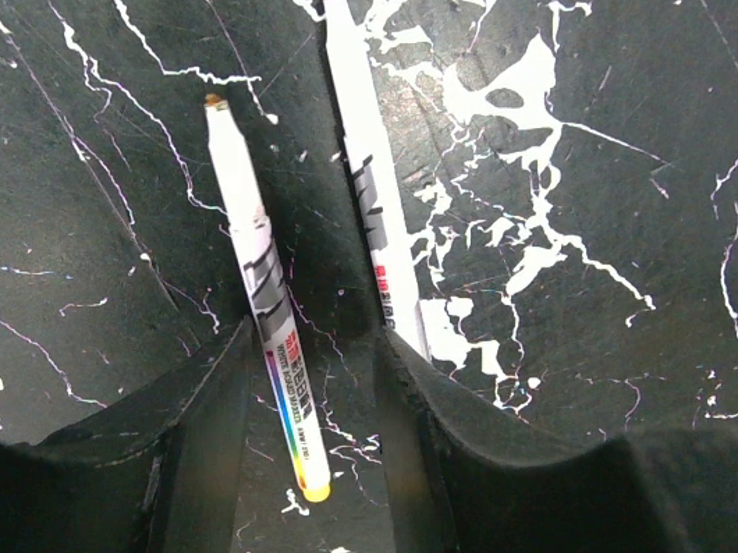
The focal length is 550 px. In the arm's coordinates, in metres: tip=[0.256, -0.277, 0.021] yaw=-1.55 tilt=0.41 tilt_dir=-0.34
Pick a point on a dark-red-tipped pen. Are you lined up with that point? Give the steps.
Dark-red-tipped pen: pixel (369, 192)
Where the gripper would land: (308, 322)
Error right in the picture ≈ 0.014 m
Error up in the picture ≈ 0.041 m
Picture right, in the arm's axes = (cos(yaw), sin(yaw)) = (cos(-1.55), sin(-1.55)) = (0.021, -1.000)
Picture up, in the arm's axes = (-sin(yaw), cos(yaw)) = (1.000, 0.021)
Move = error right × picture right + error up × picture up = 0.014 × (0.021, -1.000) + 0.041 × (1.000, 0.021) = (0.041, -0.013) m
Goal = tip + move = (0.256, -0.277) + (0.041, -0.013) = (0.297, -0.290) m
Distance to move = √(0.041² + (-0.013)²) = 0.043 m
Lined up (within 0.02 m)? 0.043 ≥ 0.02, so no
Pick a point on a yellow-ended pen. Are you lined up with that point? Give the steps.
Yellow-ended pen: pixel (259, 282)
Where the gripper would land: (308, 322)
Error right in the picture ≈ -0.013 m
Error up in the picture ≈ 0.018 m
Picture right, in the arm's axes = (cos(yaw), sin(yaw)) = (cos(-1.55), sin(-1.55)) = (0.021, -1.000)
Picture up, in the arm's axes = (-sin(yaw), cos(yaw)) = (1.000, 0.021)
Move = error right × picture right + error up × picture up = -0.013 × (0.021, -1.000) + 0.018 × (1.000, 0.021) = (0.018, 0.013) m
Goal = tip + move = (0.256, -0.277) + (0.018, 0.013) = (0.274, -0.264) m
Distance to move = √(0.018² + 0.013²) = 0.022 m
Lined up (within 0.02 m)? 0.022 ≥ 0.02, so no
